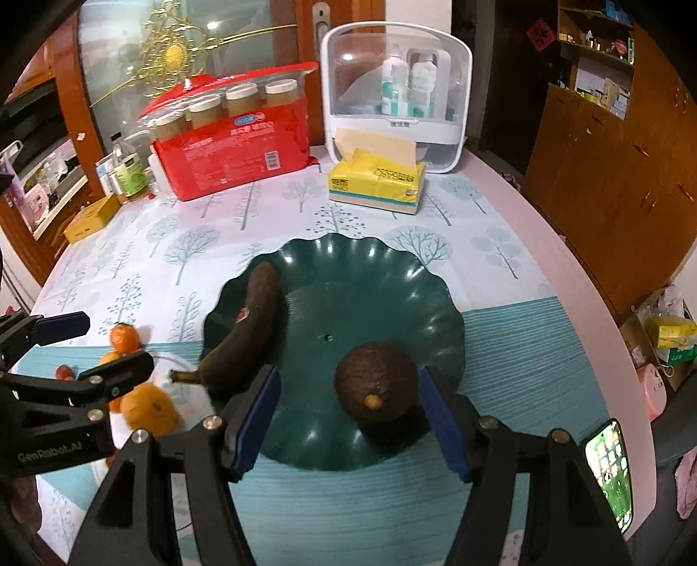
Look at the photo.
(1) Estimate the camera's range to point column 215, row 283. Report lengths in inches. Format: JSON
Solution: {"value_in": 11.6}
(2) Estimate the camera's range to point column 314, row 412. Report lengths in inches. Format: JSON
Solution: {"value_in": 7.8}
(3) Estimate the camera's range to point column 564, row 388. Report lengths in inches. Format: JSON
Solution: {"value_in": 7.7}
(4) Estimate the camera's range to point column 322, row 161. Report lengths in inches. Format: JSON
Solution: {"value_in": 19.3}
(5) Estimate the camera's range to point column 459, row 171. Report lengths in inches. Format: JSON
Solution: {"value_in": 18.2}
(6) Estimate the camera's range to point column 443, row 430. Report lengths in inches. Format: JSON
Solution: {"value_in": 3.1}
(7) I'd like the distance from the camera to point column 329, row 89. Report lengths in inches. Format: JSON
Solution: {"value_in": 12.9}
